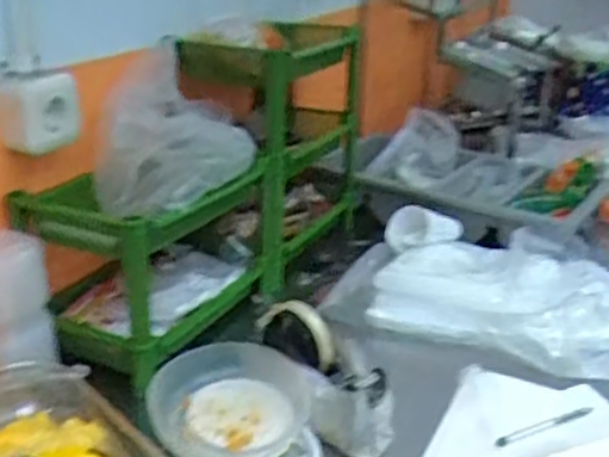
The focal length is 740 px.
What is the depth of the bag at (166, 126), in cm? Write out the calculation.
Edges: (100, 207), (219, 107)
Physical span ≈ 18.8 cm
Span in pixels = √((219 - 100)² + (207 - 107)²) = 155 px
Depth = focal length × physical span / span in pixels = 740 × 18.8 / 155 = 89.8 cm
